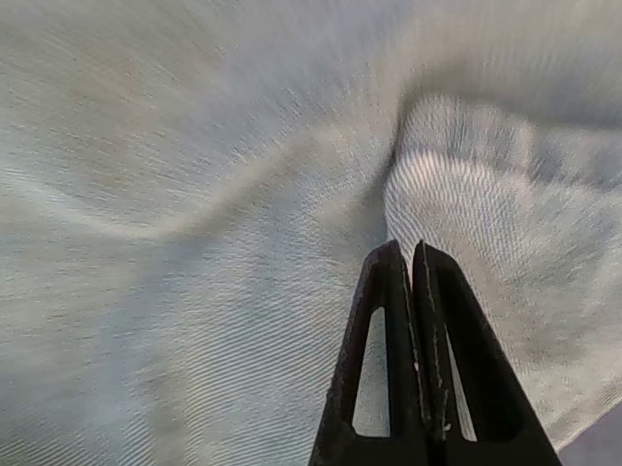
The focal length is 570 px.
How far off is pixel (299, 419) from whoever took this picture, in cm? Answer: Roughly 17.4 cm.
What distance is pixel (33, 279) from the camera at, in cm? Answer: The depth is 15.7 cm.
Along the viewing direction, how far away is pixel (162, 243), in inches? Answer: That's 6.4 in.
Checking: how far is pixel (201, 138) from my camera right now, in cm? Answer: It's 15.5 cm away.
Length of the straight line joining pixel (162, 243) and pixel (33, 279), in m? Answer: approx 0.034 m
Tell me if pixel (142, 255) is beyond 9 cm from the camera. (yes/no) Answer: Yes
